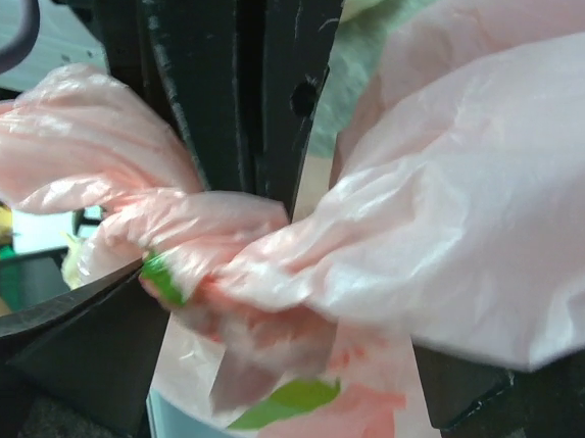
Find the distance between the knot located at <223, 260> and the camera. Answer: 10.3 centimetres from the camera.
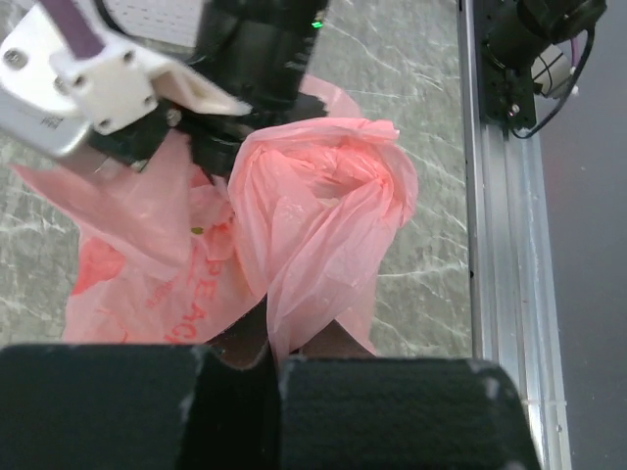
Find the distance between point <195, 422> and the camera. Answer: 3.7 centimetres from the camera.
